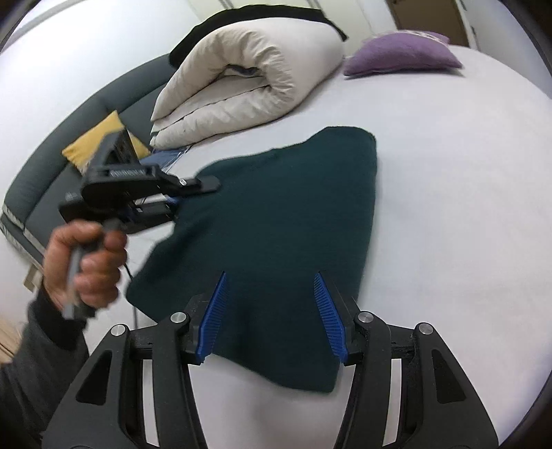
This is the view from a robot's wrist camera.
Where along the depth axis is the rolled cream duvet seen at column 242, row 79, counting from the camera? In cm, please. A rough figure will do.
57 centimeters
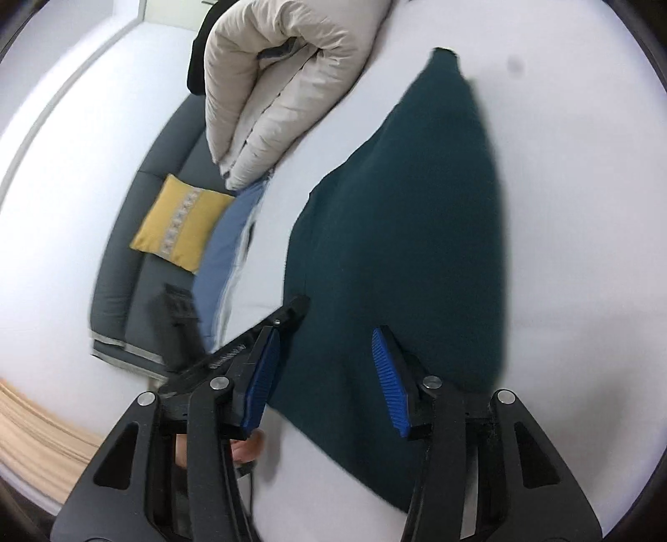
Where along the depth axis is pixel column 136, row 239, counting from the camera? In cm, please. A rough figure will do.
100 centimeters
